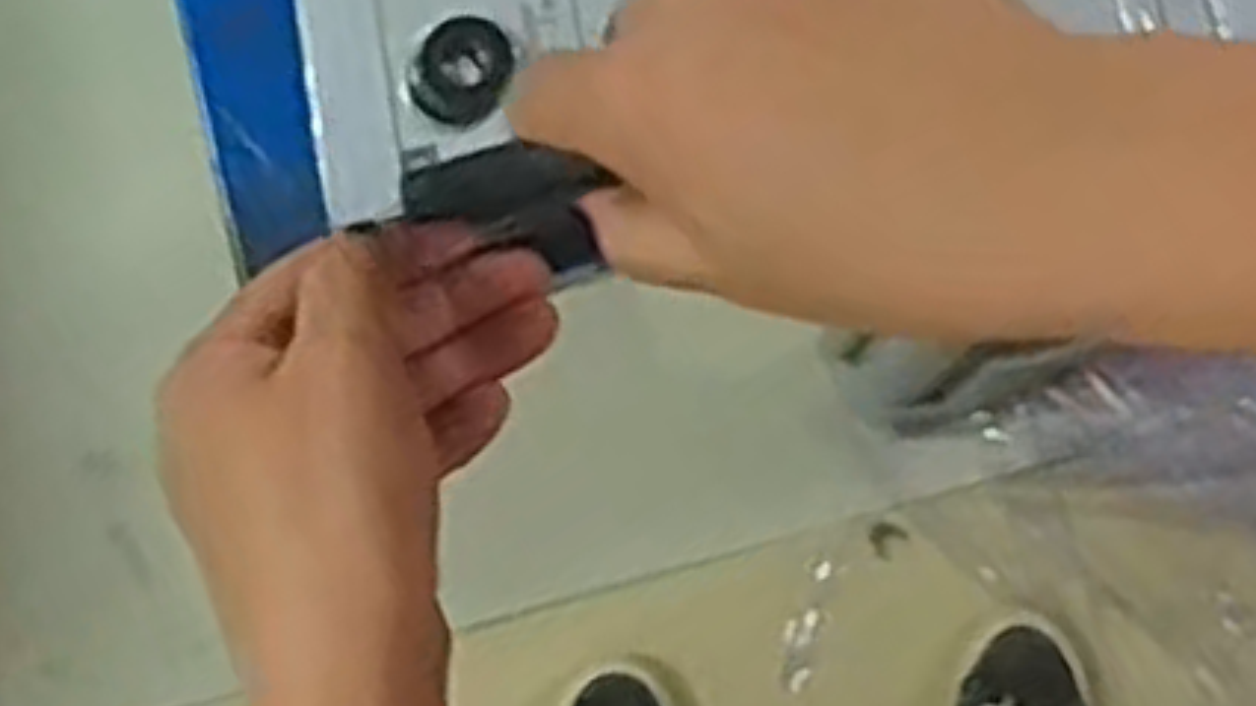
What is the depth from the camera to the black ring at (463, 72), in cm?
47.4
